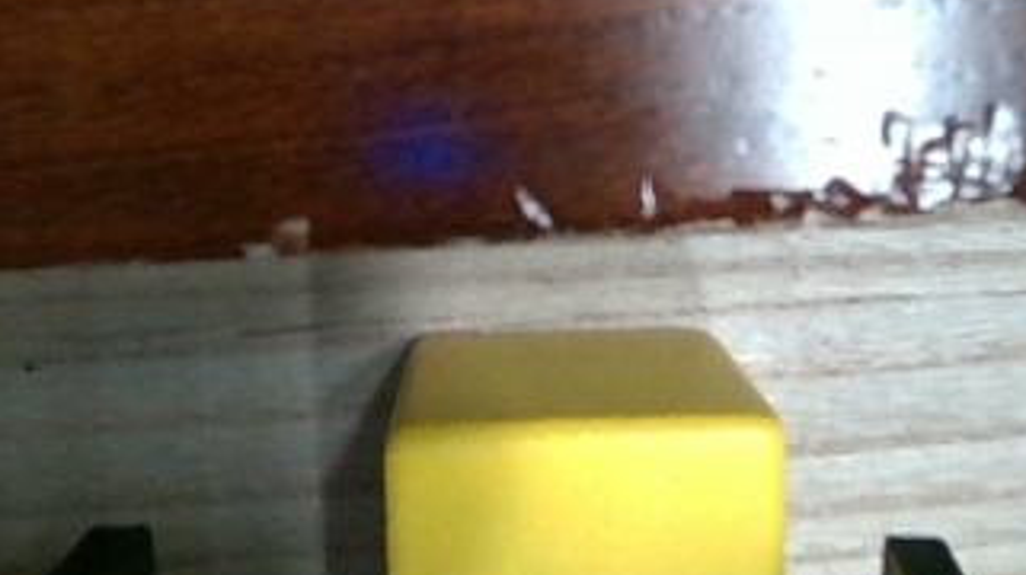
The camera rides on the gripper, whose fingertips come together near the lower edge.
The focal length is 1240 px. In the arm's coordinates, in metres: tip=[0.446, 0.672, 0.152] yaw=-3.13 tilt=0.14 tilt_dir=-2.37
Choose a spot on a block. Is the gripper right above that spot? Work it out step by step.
Block: pixel (583, 570)
Going straight down, the gripper lands at: (530, 566)
Offset right in the picture ~ 0.006 m
Offset up in the picture ~ 0.005 m
Picture right, in the arm's axes = (cos(yaw), sin(yaw)) = (cos(-3.13), sin(-3.13)) = (-1.000, -0.012)
Picture up, in the arm's axes = (-sin(yaw), cos(yaw)) = (0.012, -1.000)
Move = offset right * picture right + offset up * picture up = 0.006 * (-1.000, -0.012) + 0.005 * (0.012, -1.000) = (-0.006, -0.005) m
Goal = tip + move = (0.446, 0.672) + (-0.006, -0.005) = (0.440, 0.667) m
Distance to move = sqrt((-0.006)**2 + (-0.005)**2) = 0.008 m
Lined up (within 0.02 m)? 0.008 < 0.02, so yes
